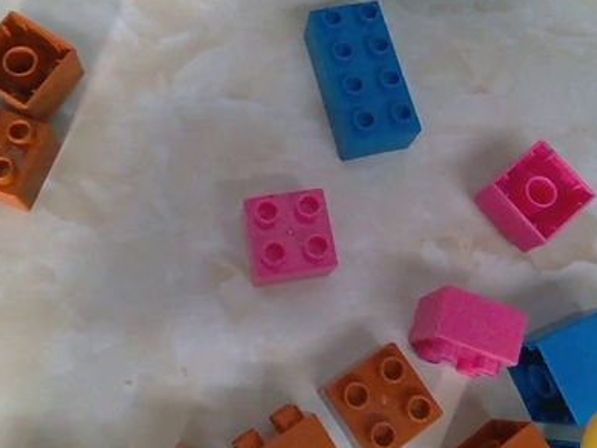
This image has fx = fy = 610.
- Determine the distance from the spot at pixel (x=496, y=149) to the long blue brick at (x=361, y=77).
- Roughly 2.9 inches.
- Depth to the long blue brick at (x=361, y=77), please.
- It's roughly 9.8 inches from the lens.
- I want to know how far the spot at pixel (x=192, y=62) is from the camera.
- The spot at pixel (x=192, y=62) sits about 10.5 inches away.
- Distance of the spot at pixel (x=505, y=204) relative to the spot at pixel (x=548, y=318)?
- I get 2.1 inches.
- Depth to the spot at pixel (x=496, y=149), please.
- It's roughly 10.7 inches from the lens.
